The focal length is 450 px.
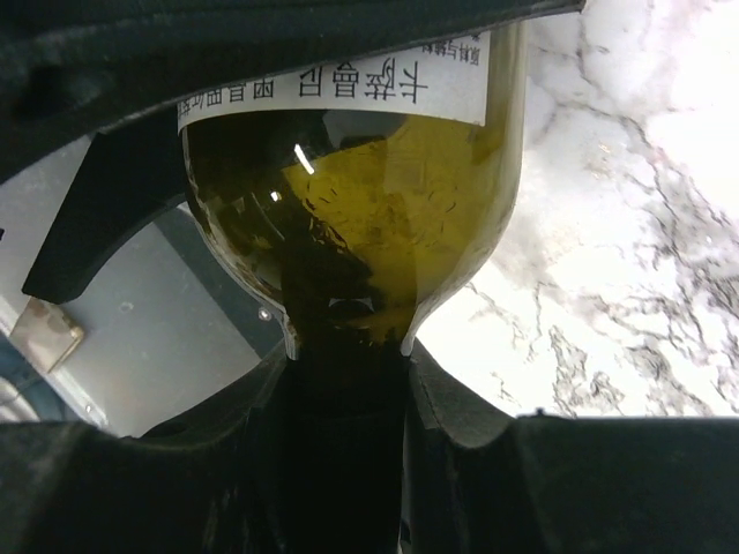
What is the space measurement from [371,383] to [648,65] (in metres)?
0.193

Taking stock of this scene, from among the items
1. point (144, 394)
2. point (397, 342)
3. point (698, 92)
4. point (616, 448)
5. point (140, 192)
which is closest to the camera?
point (616, 448)

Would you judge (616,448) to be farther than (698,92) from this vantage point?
No

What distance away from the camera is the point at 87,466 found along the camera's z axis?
37mm

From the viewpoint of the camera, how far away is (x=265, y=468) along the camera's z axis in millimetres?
80

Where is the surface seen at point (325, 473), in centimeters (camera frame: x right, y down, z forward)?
(-1.2, 5.0, 11.6)

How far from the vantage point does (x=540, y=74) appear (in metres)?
0.216

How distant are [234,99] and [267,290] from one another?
3.7cm

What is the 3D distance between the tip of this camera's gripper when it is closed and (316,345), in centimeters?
5.1

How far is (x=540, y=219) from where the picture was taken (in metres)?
0.250

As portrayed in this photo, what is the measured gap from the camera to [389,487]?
121 mm

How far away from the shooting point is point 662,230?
22.6 centimetres

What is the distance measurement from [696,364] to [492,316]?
116 millimetres

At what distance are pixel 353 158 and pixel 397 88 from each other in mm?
13

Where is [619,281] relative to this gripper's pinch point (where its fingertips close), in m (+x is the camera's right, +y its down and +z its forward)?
(0.142, -0.019, 0.099)

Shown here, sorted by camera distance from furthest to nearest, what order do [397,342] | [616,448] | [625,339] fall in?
1. [625,339]
2. [397,342]
3. [616,448]

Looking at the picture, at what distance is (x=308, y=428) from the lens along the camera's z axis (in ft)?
0.372

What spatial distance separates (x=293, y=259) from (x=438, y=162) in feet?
0.102

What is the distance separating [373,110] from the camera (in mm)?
71

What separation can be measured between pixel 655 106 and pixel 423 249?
184mm

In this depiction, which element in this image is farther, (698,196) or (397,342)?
(698,196)

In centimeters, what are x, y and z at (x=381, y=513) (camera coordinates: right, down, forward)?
(0.2, 6.3, 12.2)

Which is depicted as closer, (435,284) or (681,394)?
(435,284)

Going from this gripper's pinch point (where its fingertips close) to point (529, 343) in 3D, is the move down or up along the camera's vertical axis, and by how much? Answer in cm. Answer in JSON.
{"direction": "down", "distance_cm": 2.1}

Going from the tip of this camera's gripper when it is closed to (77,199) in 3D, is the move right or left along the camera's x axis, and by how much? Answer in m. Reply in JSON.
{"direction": "left", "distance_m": 0.073}

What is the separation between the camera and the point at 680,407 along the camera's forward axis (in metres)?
0.269

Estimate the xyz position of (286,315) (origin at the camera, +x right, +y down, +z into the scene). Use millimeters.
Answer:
(-18, 8, 97)
